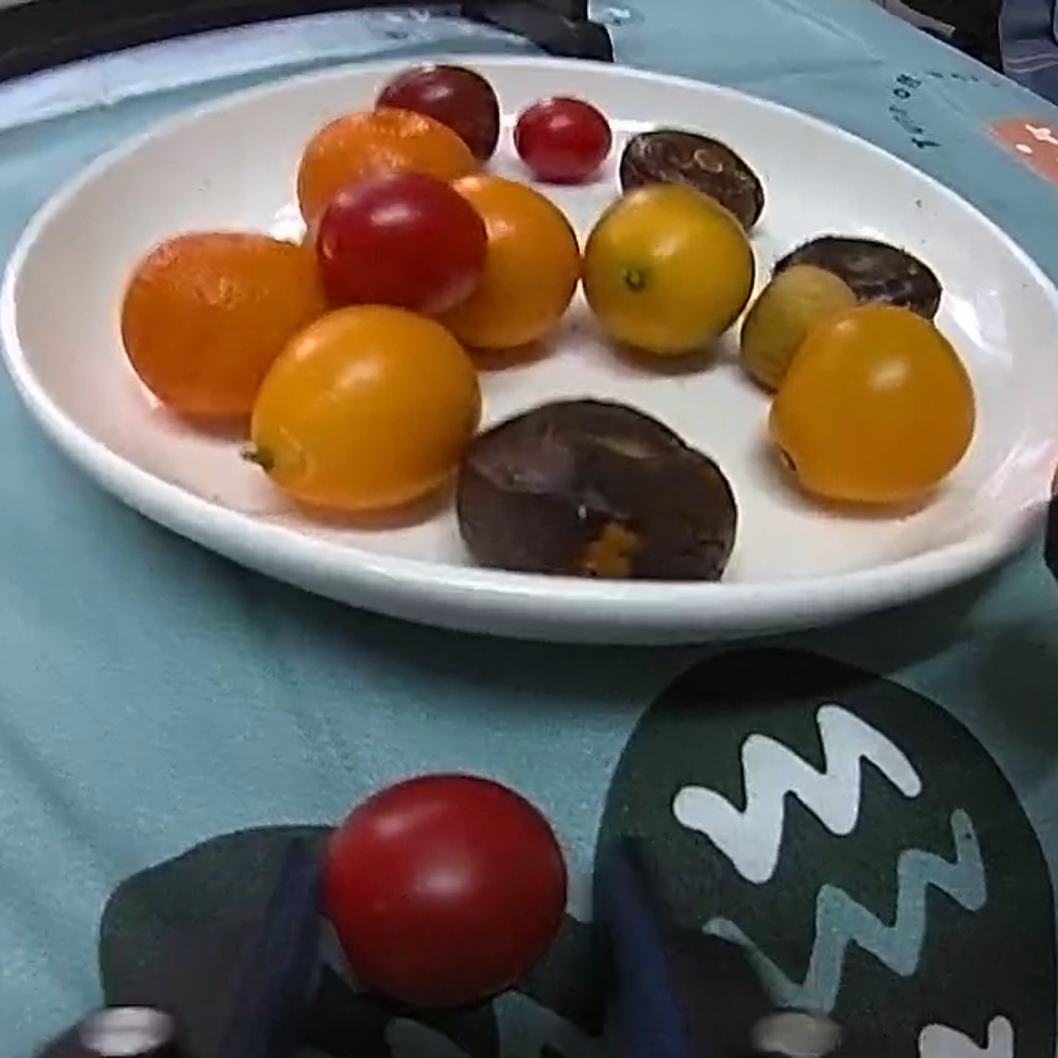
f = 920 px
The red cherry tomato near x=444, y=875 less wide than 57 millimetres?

yes

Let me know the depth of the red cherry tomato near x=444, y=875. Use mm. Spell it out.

one hundred five millimetres

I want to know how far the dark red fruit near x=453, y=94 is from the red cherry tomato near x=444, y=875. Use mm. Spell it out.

two hundred twenty-six millimetres

